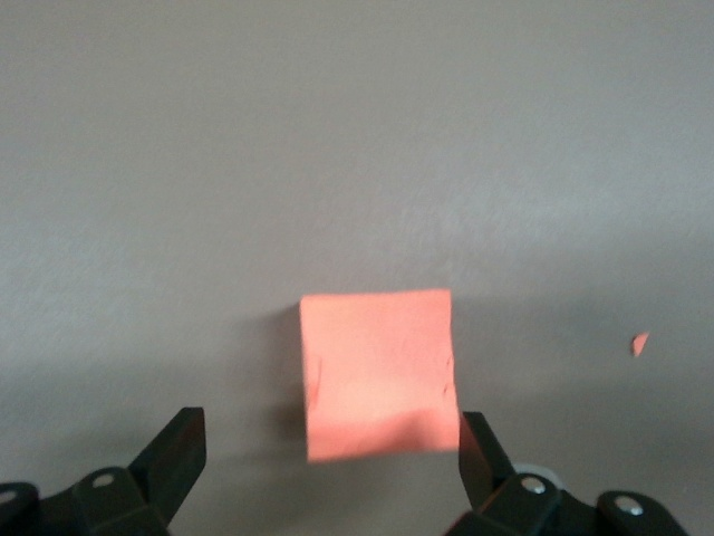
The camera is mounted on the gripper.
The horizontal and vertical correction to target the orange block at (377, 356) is 1.7cm to the right and 2.9cm up.
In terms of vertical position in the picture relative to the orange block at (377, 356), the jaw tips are further down.
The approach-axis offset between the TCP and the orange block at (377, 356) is 0.7cm.
